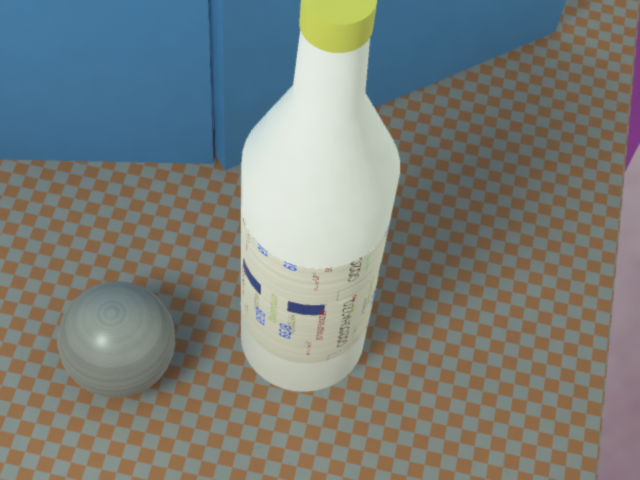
Of the two, the ball at (116, 339) and point (387, 262), the farther is point (387, 262).
Comparing how far point (278, 39) and the bottle at (316, 207) are from the camera, the nearer is the bottle at (316, 207).
In camera coordinates, point (282, 114) has a depth of 517 mm.
